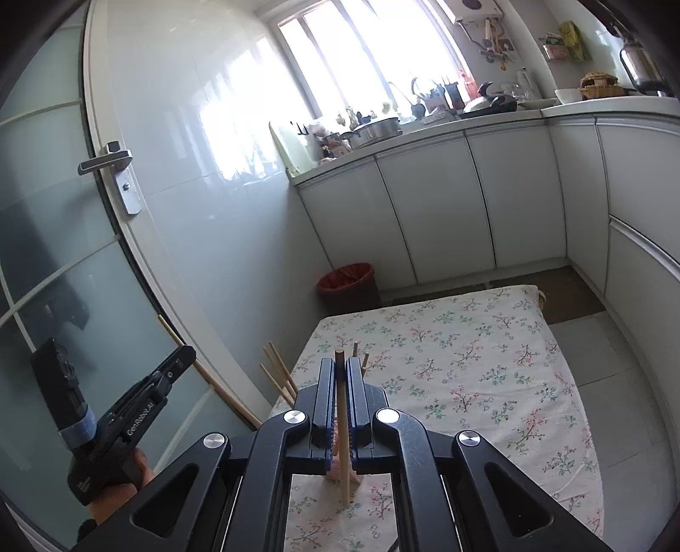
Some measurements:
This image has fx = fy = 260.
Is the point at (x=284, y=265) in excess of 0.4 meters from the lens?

yes

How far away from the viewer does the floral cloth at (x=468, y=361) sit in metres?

around 0.457 meters

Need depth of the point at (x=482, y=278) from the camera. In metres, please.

around 1.119 meters

